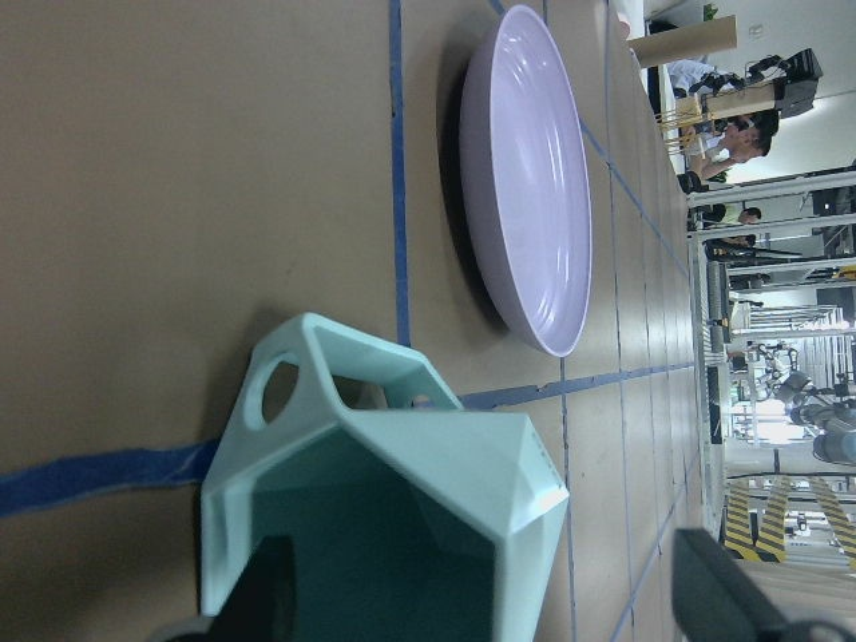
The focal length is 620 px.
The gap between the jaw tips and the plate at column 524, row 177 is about 28.6 cm.
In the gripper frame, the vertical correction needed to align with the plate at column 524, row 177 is 12.4 cm up.
